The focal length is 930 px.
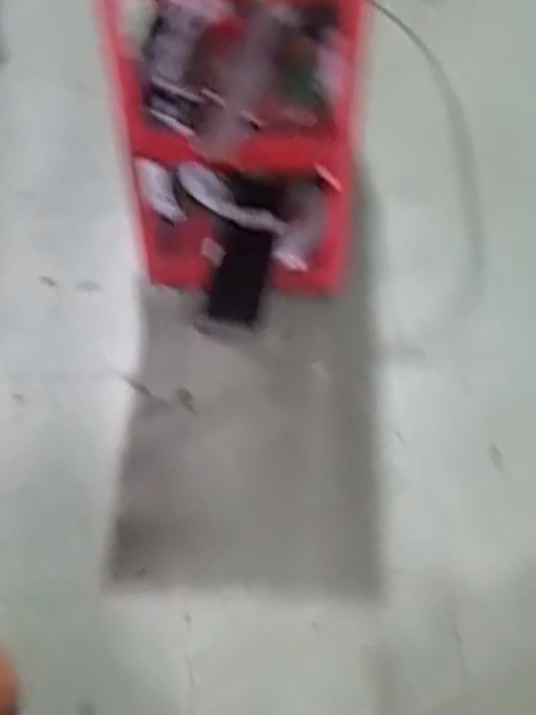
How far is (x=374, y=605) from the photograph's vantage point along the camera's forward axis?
1.42 metres

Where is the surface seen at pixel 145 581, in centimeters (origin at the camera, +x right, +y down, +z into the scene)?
(-19.6, 35.8, 147.6)

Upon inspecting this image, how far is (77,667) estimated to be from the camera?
4.539 ft

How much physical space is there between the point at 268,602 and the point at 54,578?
1.129 ft

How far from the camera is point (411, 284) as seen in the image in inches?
69.81

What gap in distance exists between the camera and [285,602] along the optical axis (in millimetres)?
1442

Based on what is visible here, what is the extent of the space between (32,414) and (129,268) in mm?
347

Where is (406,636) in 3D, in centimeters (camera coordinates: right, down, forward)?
(20.6, 41.6, 139.3)

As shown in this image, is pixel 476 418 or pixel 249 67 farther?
pixel 476 418

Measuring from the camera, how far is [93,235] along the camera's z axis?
185.5 cm

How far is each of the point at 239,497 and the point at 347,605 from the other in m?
0.25

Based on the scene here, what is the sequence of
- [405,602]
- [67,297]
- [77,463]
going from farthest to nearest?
[67,297] → [77,463] → [405,602]

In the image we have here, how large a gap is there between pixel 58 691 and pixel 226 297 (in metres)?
0.71

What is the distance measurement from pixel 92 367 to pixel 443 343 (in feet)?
2.15

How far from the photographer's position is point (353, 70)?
1362 millimetres

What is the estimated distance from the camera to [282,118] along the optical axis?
1.50 metres

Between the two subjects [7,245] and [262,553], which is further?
[7,245]

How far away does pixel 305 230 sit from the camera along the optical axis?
66.16 inches

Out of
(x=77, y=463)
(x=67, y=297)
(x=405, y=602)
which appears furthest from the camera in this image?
(x=67, y=297)

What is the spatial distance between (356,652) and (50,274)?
0.93 metres

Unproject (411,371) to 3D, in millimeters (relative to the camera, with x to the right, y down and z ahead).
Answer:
(264, 26, 1726)

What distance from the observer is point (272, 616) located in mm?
1433

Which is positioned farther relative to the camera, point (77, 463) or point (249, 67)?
point (77, 463)
